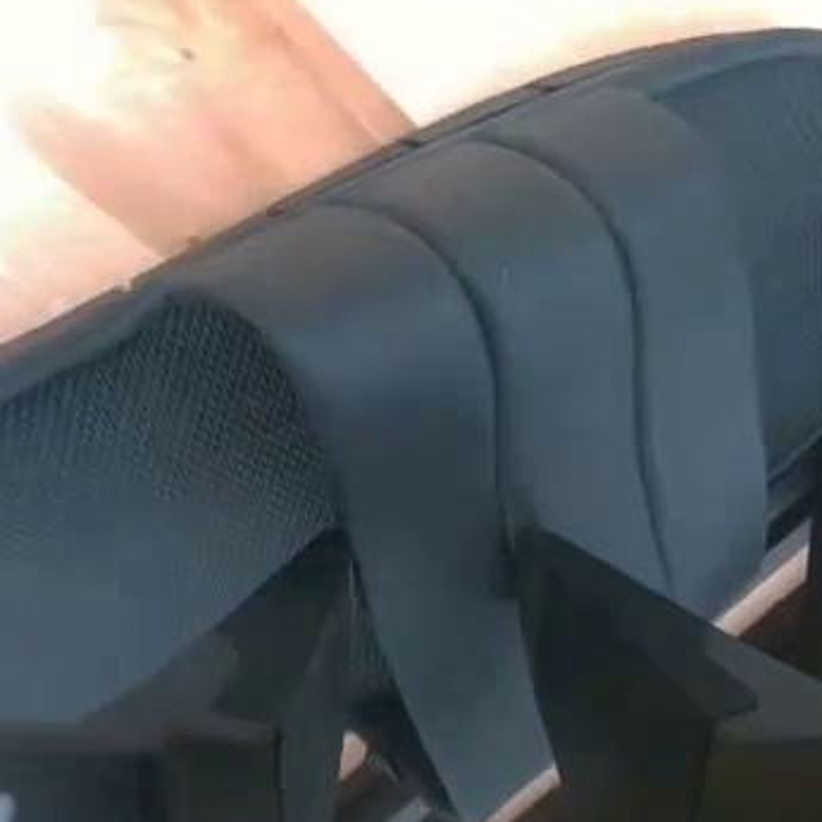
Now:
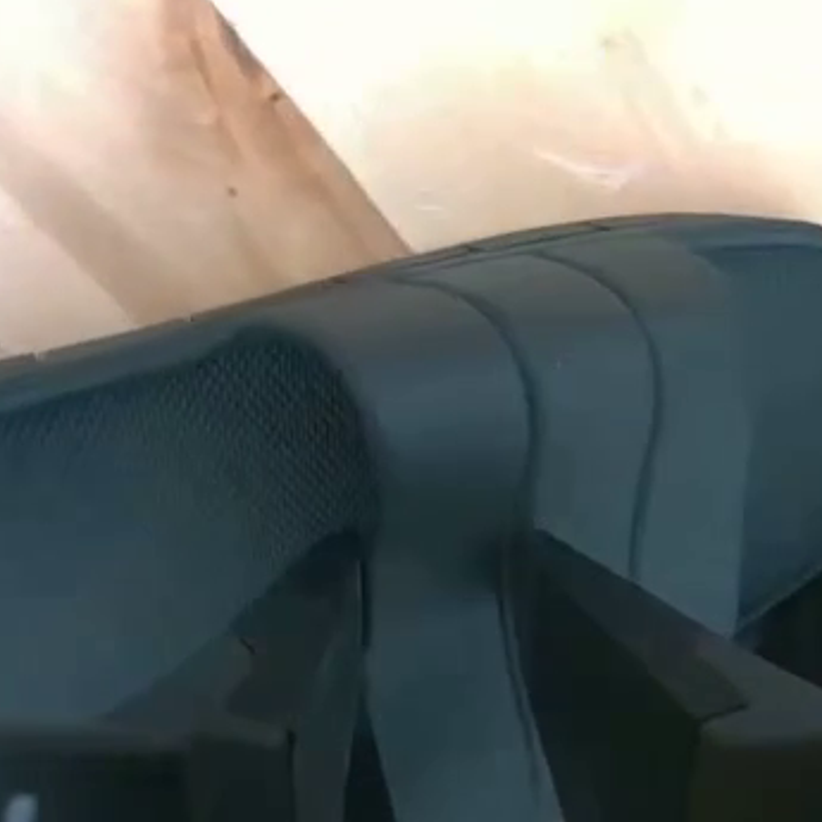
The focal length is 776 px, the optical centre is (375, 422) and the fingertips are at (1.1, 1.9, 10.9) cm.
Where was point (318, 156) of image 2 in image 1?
out of view
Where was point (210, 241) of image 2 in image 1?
[182, 128]
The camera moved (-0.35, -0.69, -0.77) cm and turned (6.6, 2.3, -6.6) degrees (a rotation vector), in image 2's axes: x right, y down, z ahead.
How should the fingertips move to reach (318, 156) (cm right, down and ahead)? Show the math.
Same point in image 1: out of view, so can't triangulate
Depth ≈ 13.7 cm
Right of the camera = (x − centre x) × depth ÷ focal length = (318 − 375) × 13.7 ÷ 776 = -1.0 cm
Down from the camera = (y − centre y) × depth ÷ focal length = (156 − 422) × 13.7 ÷ 776 = -4.7 cm
Offset = (right, down, depth) − fingertips = (-1.0, -4.7, 13.7) − (1.1, 1.9, 10.9) = (-2.1, -6.6, 2.8) cm
Between the fingers? no
